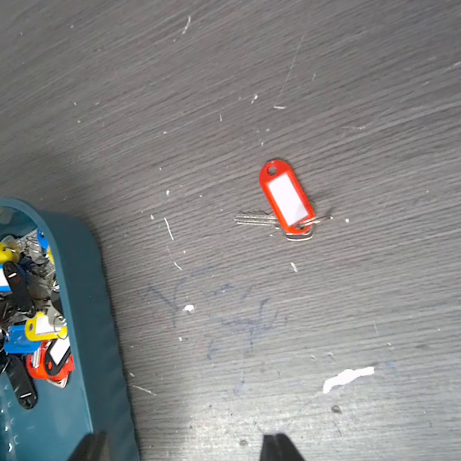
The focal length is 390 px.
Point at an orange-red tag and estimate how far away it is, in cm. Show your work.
Pixel: (280, 185)
Edges: (268, 161), (306, 234)
Apparent size = √((306 - 268)² + (234 - 161)²) = 82 px
Real size ≈ 5.1 cm
Depth = focal length × real size / apparent size = 390 × 5.1 / 82 = 24.3 cm
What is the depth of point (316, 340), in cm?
25.5
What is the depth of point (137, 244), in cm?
30.7
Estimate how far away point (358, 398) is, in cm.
24.6
